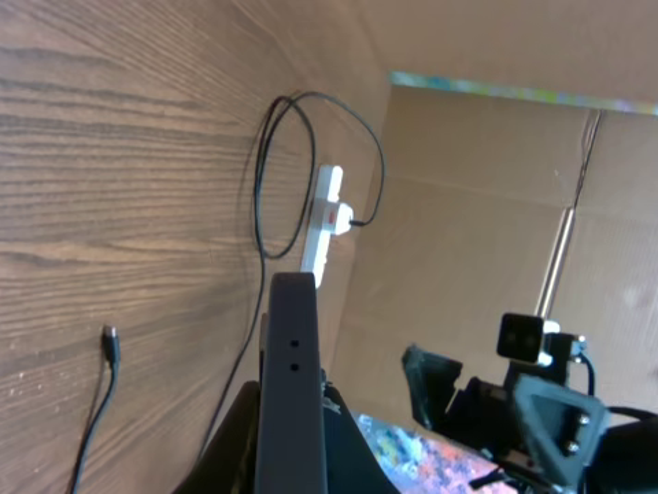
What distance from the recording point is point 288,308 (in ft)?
0.311

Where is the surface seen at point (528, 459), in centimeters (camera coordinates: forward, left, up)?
(34.8, -15.1, -16.1)

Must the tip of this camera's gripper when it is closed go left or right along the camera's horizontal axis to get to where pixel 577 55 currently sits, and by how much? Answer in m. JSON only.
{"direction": "right", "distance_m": 0.410}

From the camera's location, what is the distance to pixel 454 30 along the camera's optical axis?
745 millimetres

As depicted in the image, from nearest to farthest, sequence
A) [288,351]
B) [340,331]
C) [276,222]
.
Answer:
[288,351] < [276,222] < [340,331]

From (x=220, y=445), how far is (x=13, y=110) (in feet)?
0.778

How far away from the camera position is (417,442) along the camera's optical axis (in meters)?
1.088

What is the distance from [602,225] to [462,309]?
332 millimetres

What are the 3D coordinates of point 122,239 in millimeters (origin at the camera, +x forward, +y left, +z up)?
(319, 153, 6)

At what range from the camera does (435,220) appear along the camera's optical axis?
105.3 cm

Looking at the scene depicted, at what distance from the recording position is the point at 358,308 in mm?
1117

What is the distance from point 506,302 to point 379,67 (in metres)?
0.578

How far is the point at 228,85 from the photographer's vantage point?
409mm

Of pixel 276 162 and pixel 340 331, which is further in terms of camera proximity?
pixel 340 331

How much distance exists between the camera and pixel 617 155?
3.105 feet

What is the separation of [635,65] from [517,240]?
1.278 ft

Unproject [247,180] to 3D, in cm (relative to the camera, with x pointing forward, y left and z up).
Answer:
(48.7, 9.1, 7.3)

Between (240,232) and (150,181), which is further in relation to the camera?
(240,232)

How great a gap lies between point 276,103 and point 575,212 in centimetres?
74.6

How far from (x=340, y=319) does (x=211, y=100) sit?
80.8cm

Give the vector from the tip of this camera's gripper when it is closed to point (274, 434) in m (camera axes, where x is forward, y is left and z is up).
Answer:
(-0.027, 0.001, 0.005)

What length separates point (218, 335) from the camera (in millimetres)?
504

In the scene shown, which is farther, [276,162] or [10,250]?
[276,162]

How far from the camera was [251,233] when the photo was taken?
1.734 feet

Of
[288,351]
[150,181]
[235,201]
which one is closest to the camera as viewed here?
[288,351]

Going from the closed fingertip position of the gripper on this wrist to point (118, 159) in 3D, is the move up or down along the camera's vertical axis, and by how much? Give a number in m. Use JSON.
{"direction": "up", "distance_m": 0.094}

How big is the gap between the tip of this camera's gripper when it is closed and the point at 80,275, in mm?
251
